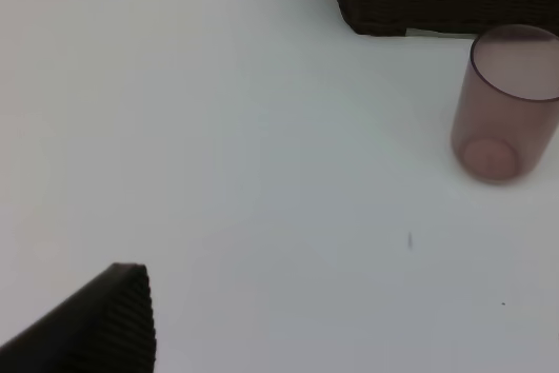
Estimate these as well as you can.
Coming at the mauve cup from the side nearest the gripper: is that from the right or left in the image?
left
Starting from the centre of the picture, which direction leads away from the mauve cup, right or left?
left
